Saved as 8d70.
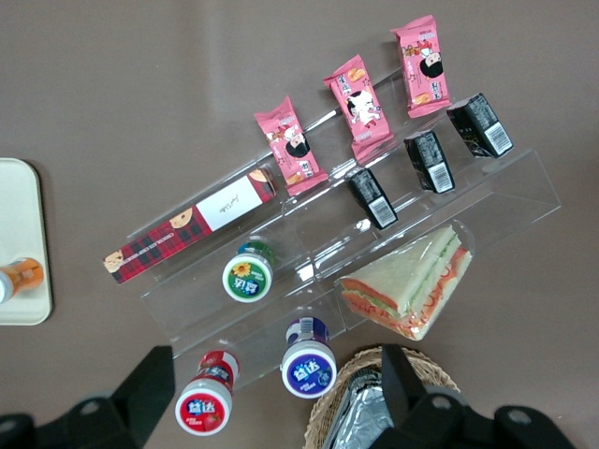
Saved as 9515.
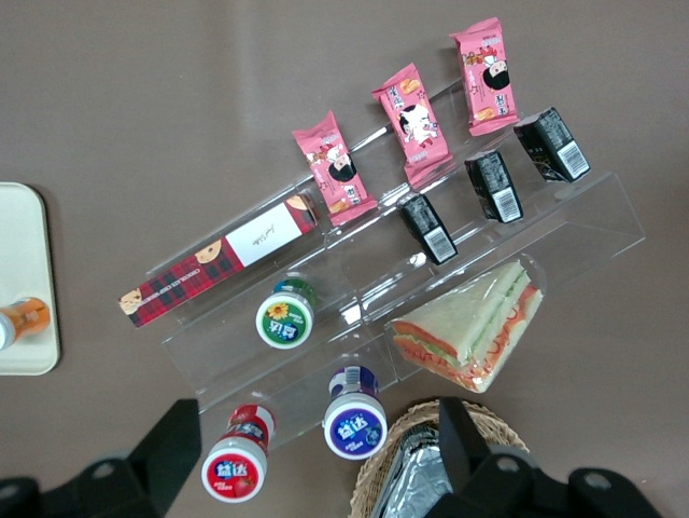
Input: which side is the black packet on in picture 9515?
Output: Right
